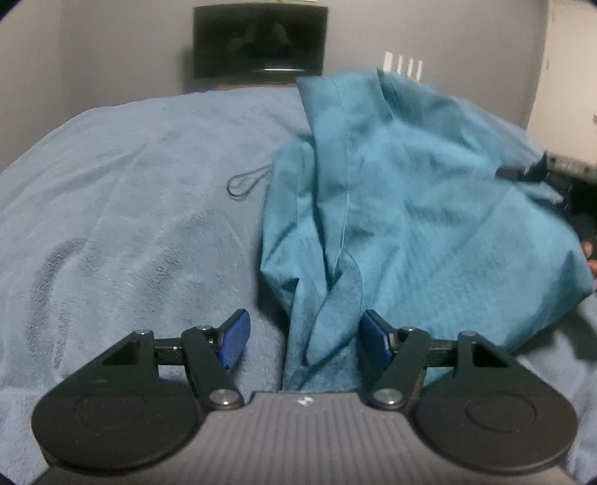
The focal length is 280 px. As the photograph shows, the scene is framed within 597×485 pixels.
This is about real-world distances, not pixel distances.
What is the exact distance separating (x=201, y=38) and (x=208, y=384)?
1822 millimetres

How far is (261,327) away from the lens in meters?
0.166

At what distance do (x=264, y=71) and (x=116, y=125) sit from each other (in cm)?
125.8

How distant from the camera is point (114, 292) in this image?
6.44 inches

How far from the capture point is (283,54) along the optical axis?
1346mm

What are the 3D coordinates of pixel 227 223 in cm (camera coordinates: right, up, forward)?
(-6.2, 2.7, 22.8)

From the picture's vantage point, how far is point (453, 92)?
1.628 m

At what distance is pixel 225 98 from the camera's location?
1.919 feet

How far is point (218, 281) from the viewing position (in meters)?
0.186

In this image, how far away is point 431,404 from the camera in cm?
5.5

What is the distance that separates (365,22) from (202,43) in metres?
1.033

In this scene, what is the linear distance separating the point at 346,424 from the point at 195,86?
200.8 centimetres

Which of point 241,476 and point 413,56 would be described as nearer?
point 241,476

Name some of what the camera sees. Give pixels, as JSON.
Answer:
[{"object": "pale blue fleece-covered bed", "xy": [130, 209]}]

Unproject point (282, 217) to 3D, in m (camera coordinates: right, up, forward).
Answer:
(-0.012, 0.024, 0.172)

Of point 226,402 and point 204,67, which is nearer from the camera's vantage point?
point 226,402

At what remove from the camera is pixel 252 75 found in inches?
55.75

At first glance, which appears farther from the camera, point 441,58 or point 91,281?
point 441,58
